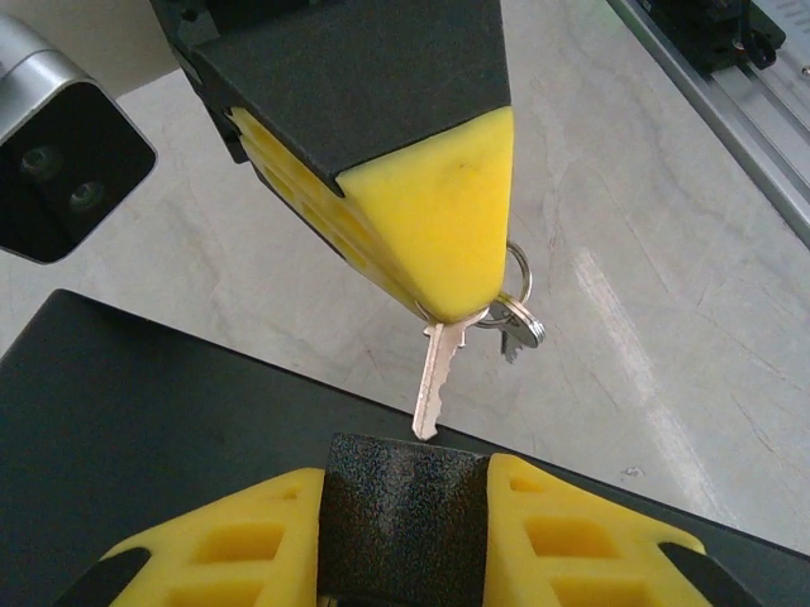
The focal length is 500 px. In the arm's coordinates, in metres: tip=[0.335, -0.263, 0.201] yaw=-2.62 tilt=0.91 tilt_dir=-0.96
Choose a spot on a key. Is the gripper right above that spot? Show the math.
Key: at (433, 377)
Spot straight below the gripper: (402, 493)
Error right in the picture: about 0.007 m
Error up in the picture: about 0.020 m
Picture right, in the arm's axes = (cos(yaw), sin(yaw)) = (cos(-2.62), sin(-2.62)) = (-0.867, -0.498)
Picture up, in the arm's axes = (-sin(yaw), cos(yaw)) = (0.498, -0.867)
Move = error right * picture right + error up * picture up = 0.007 * (-0.867, -0.498) + 0.020 * (0.498, -0.867) = (0.004, -0.021) m
Target = tip + move = (0.335, -0.263) + (0.004, -0.021) = (0.339, -0.284) m
Length of the move = sqrt(0.004^2 + (-0.021)^2) = 0.021 m
Lined up (within 0.02 m)? 0.021 >= 0.02, so no
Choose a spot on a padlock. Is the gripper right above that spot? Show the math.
Padlock: at (403, 512)
Spot straight below the gripper: (402, 493)
Error right in the picture: about 0.001 m
Error up in the picture: about -0.004 m
Picture right, in the arm's axes = (cos(yaw), sin(yaw)) = (cos(-2.62), sin(-2.62)) = (-0.867, -0.498)
Picture up, in the arm's axes = (-sin(yaw), cos(yaw)) = (0.498, -0.867)
Move = error right * picture right + error up * picture up = 0.001 * (-0.867, -0.498) + (-0.004) * (0.498, -0.867) = (-0.003, 0.003) m
Target = tip + move = (0.335, -0.263) + (-0.003, 0.003) = (0.332, -0.260) m
Length of the move = sqrt((-0.003)^2 + 0.003^2) = 0.004 m
Lined up (within 0.02 m)? 0.004 < 0.02, so yes
